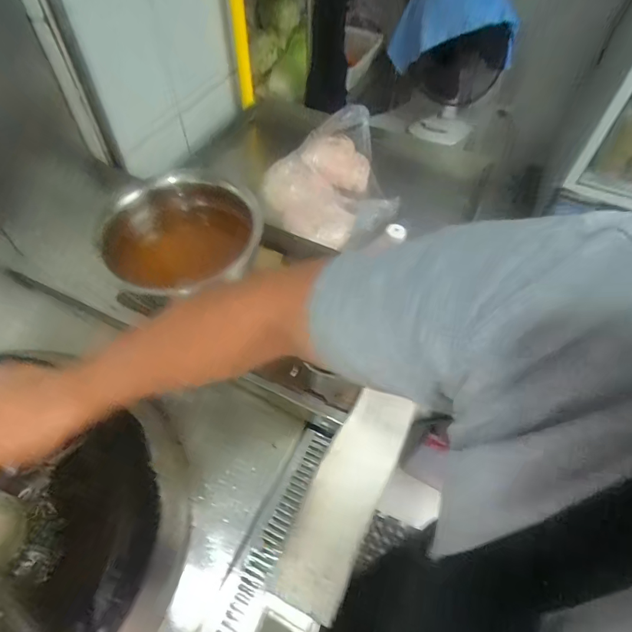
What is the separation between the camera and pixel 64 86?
0.84 metres

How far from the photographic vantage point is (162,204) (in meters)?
0.75

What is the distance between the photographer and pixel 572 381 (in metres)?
0.18

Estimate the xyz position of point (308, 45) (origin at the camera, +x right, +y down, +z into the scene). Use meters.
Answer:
(-0.021, -0.788, 1.236)

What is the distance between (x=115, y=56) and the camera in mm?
1274

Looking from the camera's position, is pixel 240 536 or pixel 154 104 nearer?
pixel 240 536

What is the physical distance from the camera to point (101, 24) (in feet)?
3.94

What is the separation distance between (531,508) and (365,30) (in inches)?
87.28

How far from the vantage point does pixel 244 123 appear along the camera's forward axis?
1.34 metres

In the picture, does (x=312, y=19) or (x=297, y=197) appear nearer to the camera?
(x=297, y=197)

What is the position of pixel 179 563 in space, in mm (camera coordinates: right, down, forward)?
(-206, 373, 640)

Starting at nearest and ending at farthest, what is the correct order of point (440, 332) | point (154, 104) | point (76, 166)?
1. point (440, 332)
2. point (76, 166)
3. point (154, 104)

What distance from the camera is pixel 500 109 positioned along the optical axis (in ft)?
5.58

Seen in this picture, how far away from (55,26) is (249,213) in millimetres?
472

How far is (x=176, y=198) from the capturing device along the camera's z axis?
763 mm

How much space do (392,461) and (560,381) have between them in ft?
1.44

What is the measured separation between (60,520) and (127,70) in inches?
50.66

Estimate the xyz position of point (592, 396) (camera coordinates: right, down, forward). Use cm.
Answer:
(11.5, 3.4, 17.7)

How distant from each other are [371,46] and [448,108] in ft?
2.26

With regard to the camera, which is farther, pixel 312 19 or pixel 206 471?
pixel 312 19

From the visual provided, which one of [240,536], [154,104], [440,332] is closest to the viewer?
[440,332]

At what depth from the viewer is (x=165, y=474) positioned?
68.5cm

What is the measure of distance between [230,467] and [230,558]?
133 mm
